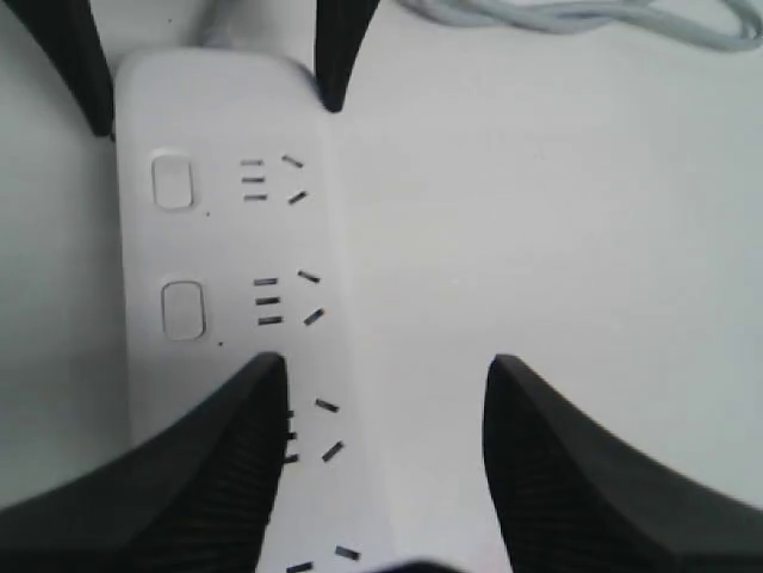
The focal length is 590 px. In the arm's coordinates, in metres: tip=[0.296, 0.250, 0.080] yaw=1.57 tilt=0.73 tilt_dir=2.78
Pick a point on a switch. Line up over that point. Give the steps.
Switch: at (181, 297)
Where the gripper would land: (313, 436)
Offset right in the image ≈ -0.043 m
Offset up in the image ≈ 0.039 m
Image right, in the arm's axes = (cos(yaw), sin(yaw)) = (cos(1.57), sin(1.57)) = (0.001, 1.000)
Image up, in the arm's axes = (-sin(yaw), cos(yaw)) = (-1.000, 0.001)
Move = offset right × image right + offset up × image up = -0.043 × (0.001, 1.000) + 0.039 × (-1.000, 0.001) = (-0.039, -0.043) m
Goal = tip + move = (0.296, 0.250) + (-0.039, -0.043) = (0.257, 0.207) m
Distance to move = √((-0.039)² + (-0.043)²) = 0.058 m
Lined up before moving (within 0.02 m)? 0.058 ≥ 0.02, so no
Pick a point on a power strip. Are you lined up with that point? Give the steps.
Power strip: at (231, 267)
Where the gripper would land: (313, 436)
Offset right in the image ≈ -0.029 m
Offset up in the image ≈ 0.050 m
Image right, in the arm's axes = (cos(yaw), sin(yaw)) = (cos(1.57), sin(1.57)) = (0.001, 1.000)
Image up, in the arm's axes = (-sin(yaw), cos(yaw)) = (-1.000, 0.001)
Move = offset right × image right + offset up × image up = -0.029 × (0.001, 1.000) + 0.050 × (-1.000, 0.001) = (-0.050, -0.029) m
Goal = tip + move = (0.296, 0.250) + (-0.050, -0.029) = (0.246, 0.221) m
Distance to move = √((-0.050)² + (-0.029)²) = 0.058 m
Lined up (within 0.02 m)? 0.058 ≥ 0.02, so no
